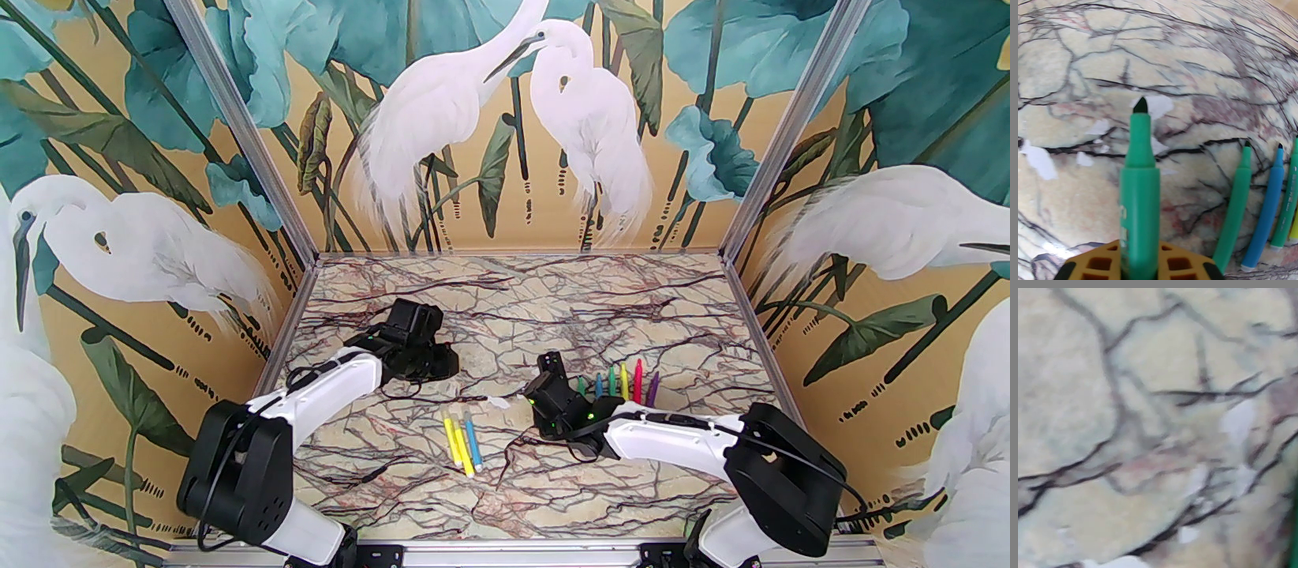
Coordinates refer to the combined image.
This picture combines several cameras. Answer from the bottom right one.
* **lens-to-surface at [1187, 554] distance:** 9.5 in
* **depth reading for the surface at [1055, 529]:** 7.2 in
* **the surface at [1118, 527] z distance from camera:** 8.1 in
